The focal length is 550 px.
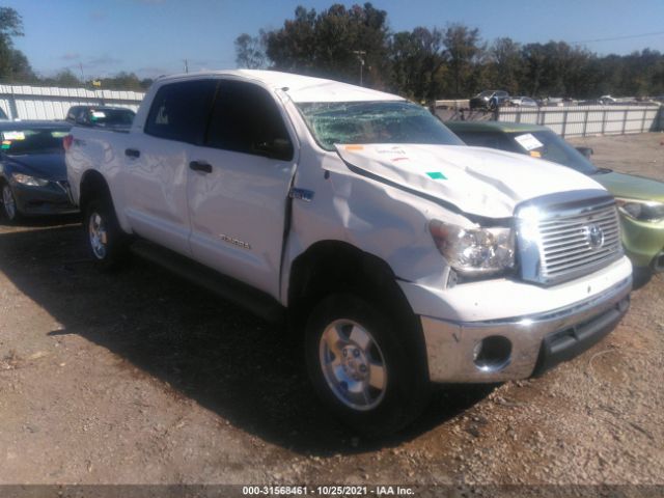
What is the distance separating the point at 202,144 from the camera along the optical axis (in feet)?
13.7

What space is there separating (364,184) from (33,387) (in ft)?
8.45

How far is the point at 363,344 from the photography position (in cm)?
296

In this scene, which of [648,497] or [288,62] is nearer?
[648,497]

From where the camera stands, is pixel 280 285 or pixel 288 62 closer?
pixel 280 285

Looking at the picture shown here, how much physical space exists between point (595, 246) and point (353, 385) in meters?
1.58

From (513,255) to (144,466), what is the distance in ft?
7.10

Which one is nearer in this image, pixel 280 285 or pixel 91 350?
pixel 280 285

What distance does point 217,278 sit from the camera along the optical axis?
13.5 feet

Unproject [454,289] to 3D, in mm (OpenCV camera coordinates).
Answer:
(582, 194, 2615)

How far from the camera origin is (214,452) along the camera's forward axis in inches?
117

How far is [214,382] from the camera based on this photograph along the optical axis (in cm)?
371

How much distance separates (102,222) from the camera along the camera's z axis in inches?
224

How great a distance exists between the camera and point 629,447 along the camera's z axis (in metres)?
3.02

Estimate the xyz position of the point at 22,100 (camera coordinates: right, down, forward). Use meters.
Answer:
(-14.45, -6.95, 25.80)

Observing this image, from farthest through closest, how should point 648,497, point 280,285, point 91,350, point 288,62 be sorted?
point 288,62 > point 91,350 > point 280,285 > point 648,497

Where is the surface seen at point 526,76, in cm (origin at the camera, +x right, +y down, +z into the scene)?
(2793, -2480, 7938)

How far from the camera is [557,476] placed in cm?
279

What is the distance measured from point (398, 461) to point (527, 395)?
3.70 feet

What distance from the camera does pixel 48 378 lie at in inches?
148

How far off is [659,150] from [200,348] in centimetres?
2268

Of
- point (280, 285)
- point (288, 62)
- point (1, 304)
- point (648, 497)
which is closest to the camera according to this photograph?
point (648, 497)

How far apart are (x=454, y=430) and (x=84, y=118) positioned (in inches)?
599
